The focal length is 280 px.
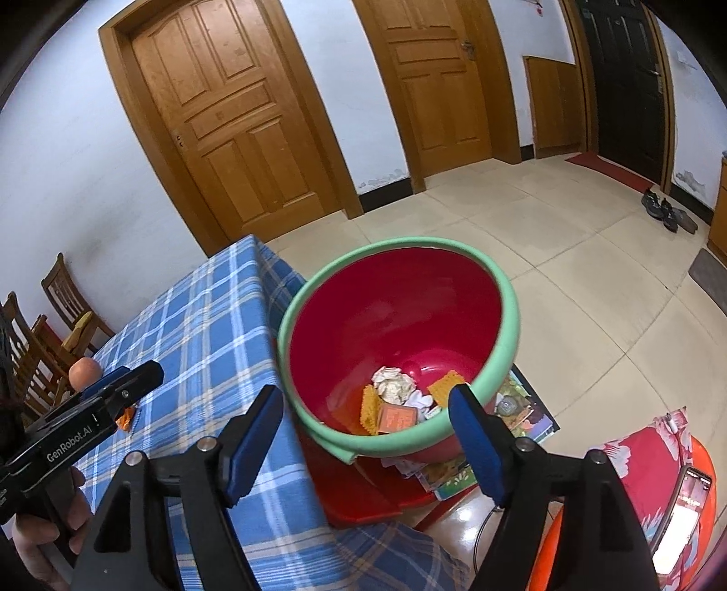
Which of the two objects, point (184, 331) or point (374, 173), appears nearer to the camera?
point (184, 331)

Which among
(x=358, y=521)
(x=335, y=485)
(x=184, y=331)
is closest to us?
(x=358, y=521)

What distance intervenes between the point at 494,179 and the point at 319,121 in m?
1.15

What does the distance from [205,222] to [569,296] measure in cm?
185.6

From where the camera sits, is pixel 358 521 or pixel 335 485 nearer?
pixel 358 521

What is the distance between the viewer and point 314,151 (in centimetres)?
148.2

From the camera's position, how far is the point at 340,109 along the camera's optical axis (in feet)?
3.88

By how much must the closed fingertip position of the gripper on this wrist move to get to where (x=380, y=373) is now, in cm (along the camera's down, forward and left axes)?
(5.6, 31.3, -2.4)

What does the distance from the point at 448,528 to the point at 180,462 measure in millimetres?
644

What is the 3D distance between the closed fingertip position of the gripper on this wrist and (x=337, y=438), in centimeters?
10.2

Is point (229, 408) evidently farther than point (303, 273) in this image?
No

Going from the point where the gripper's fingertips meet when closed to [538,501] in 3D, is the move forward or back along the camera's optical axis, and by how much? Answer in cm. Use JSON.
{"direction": "back", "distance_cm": 8.1}

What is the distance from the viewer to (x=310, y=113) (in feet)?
3.85

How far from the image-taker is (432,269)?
0.33 meters

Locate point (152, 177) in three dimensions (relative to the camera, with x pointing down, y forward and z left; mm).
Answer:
(-756, 1049, 1153)

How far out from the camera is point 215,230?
1515mm

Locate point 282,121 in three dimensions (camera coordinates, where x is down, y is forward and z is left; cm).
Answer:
(-114.5, 129.9, 48.1)

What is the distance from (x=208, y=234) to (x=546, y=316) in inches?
68.45

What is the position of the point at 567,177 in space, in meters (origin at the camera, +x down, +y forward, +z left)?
(-0.956, 1.367, -1.404)

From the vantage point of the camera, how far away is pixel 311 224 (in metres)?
1.76

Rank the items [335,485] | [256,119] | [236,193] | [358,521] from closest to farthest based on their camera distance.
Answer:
1. [358,521]
2. [335,485]
3. [256,119]
4. [236,193]

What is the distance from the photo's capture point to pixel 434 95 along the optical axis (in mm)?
1400

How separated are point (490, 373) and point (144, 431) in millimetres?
349

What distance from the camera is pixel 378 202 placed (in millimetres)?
1609

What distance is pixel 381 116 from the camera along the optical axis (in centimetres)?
126.5

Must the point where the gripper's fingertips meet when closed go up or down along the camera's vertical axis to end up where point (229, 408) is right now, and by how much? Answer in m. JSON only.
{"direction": "down", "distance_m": 0.043}

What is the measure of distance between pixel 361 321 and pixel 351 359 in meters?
0.06
